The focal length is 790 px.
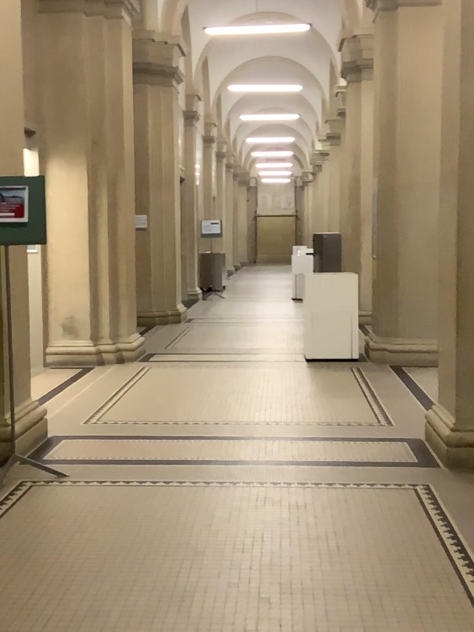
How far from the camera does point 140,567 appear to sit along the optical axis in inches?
138

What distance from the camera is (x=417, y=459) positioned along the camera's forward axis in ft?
16.3

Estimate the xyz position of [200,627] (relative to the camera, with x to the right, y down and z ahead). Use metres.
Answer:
(-0.14, 1.15, 2.98)

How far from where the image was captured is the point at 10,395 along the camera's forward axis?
4784mm

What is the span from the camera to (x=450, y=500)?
4.28 m

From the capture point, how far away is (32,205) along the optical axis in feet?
15.2

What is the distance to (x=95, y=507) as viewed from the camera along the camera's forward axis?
424 cm

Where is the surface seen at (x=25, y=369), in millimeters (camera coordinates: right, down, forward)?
(-1313, 331, 4915)

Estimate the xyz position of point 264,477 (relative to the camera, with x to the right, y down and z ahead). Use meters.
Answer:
(0.16, 0.94, 4.67)

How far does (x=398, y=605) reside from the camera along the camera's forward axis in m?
3.15

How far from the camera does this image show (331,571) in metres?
3.45

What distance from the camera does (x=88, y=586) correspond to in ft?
10.9
